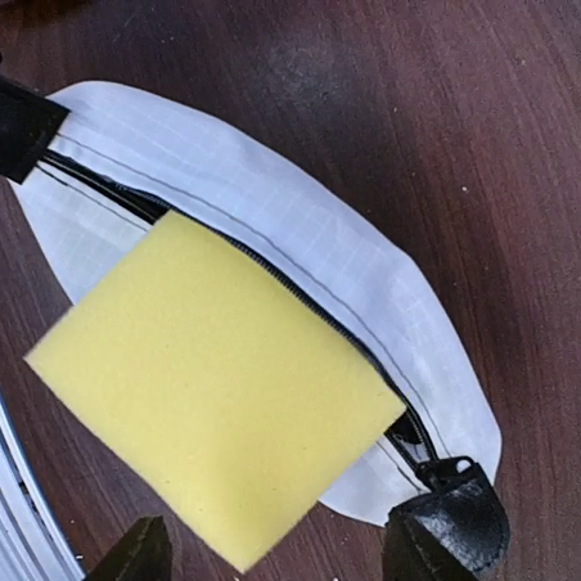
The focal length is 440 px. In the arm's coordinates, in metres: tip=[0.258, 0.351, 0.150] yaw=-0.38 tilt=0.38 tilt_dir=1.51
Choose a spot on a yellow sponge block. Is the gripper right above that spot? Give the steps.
Yellow sponge block: at (220, 388)
Where the gripper would land: (284, 498)
Gap right in the picture ≈ -0.016 m
Gap up in the picture ≈ 0.032 m
Picture right, in the arm's axes = (cos(yaw), sin(yaw)) = (cos(-0.38), sin(-0.38)) = (0.929, -0.371)
Picture up, in the arm's axes = (-sin(yaw), cos(yaw)) = (0.371, 0.929)
Move = gap right × picture right + gap up × picture up = -0.016 × (0.929, -0.371) + 0.032 × (0.371, 0.929) = (-0.003, 0.036) m
Target = tip + move = (0.258, 0.351) + (-0.003, 0.036) = (0.255, 0.387) m
Length of the move = √((-0.003)² + 0.036²) = 0.036 m
Lined up (within 0.02 m)? 0.036 ≥ 0.02, so no
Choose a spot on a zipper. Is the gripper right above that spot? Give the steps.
Zipper: at (143, 205)
Where the gripper would land: (284, 498)
Gap right in the picture ≈ -0.039 m
Gap up in the picture ≈ 0.082 m
Picture right, in the arm's axes = (cos(yaw), sin(yaw)) = (cos(-0.38), sin(-0.38)) = (0.929, -0.371)
Picture up, in the arm's axes = (-sin(yaw), cos(yaw)) = (0.371, 0.929)
Move = gap right × picture right + gap up × picture up = -0.039 × (0.929, -0.371) + 0.082 × (0.371, 0.929) = (-0.006, 0.091) m
Target = tip + move = (0.258, 0.351) + (-0.006, 0.091) = (0.252, 0.442) m
Length of the move = √((-0.006)² + 0.091²) = 0.091 m
Lined up (within 0.02 m)? 0.091 ≥ 0.02, so no
